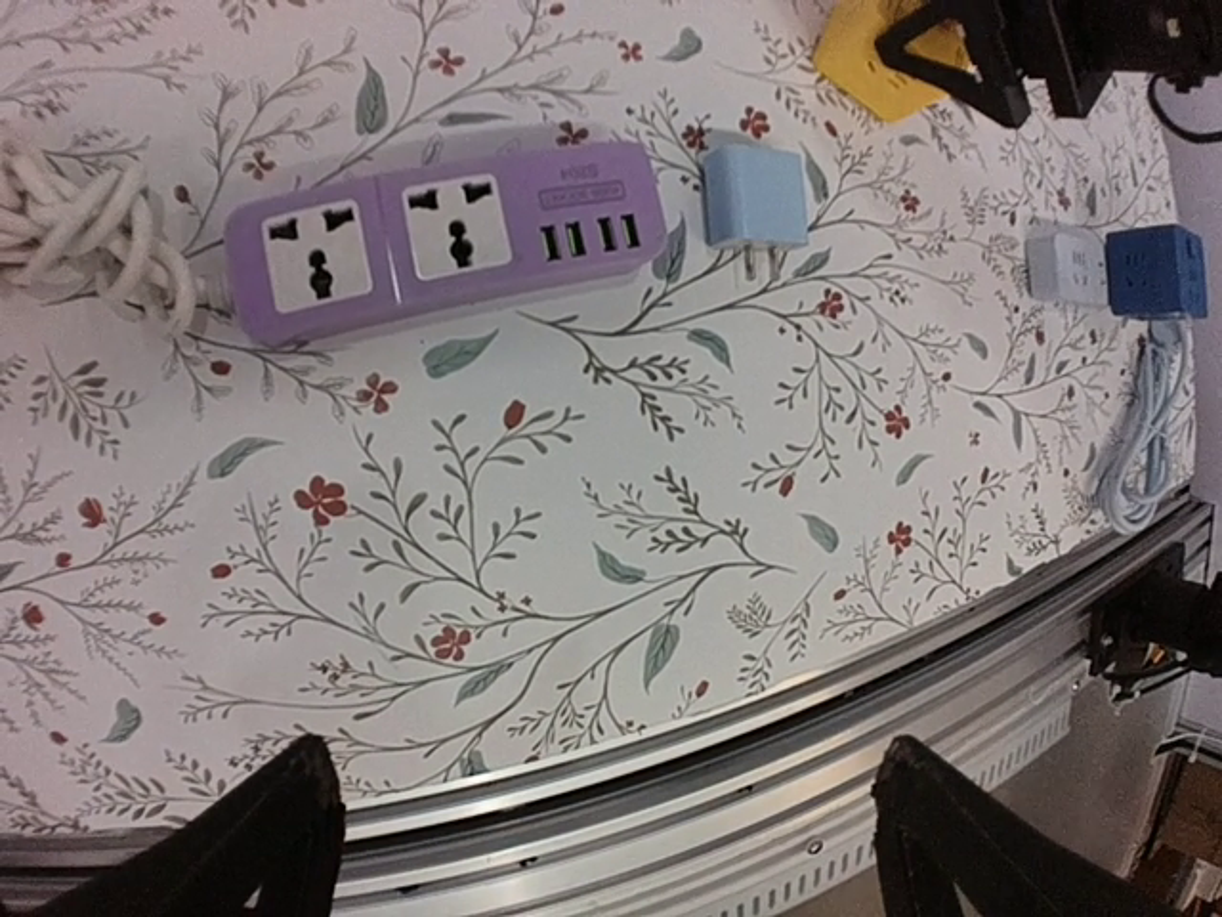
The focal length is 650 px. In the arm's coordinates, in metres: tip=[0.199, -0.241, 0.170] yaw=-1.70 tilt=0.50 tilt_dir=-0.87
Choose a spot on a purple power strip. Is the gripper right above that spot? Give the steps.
Purple power strip: pixel (449, 232)
Going straight down, the gripper lands at: (460, 552)
Error right in the image ≈ -0.007 m
Error up in the image ≈ 0.118 m
Image right, in the arm's axes = (cos(yaw), sin(yaw)) = (cos(-1.70), sin(-1.70)) = (-0.129, -0.992)
Image up, in the arm's axes = (-sin(yaw), cos(yaw)) = (0.992, -0.129)
Move = error right × image right + error up × image up = -0.007 × (-0.129, -0.992) + 0.118 × (0.992, -0.129) = (0.118, -0.008) m
Target = tip + move = (0.199, -0.241) + (0.118, -0.008) = (0.317, -0.249) m
Length of the move = √(0.118² + (-0.008)²) = 0.118 m
Lined up (within 0.02 m)? 0.118 ≥ 0.02, so no
